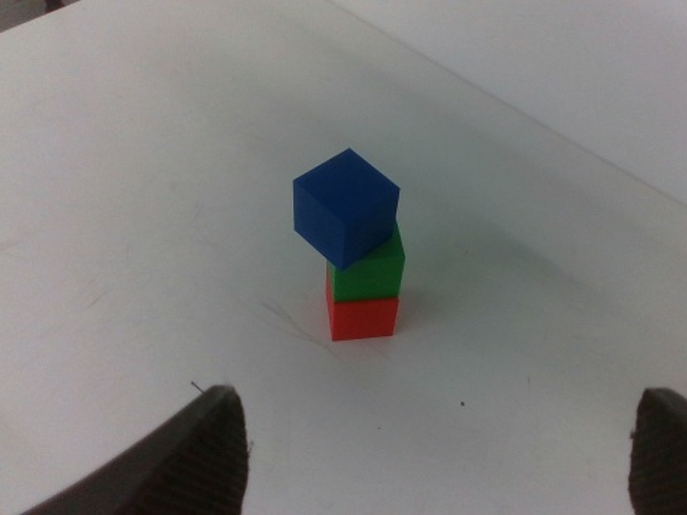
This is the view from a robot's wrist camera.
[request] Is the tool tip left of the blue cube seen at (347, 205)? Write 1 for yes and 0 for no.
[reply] 0
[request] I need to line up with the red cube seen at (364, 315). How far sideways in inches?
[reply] 1.5 to the left
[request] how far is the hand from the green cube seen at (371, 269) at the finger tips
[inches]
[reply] 13.6
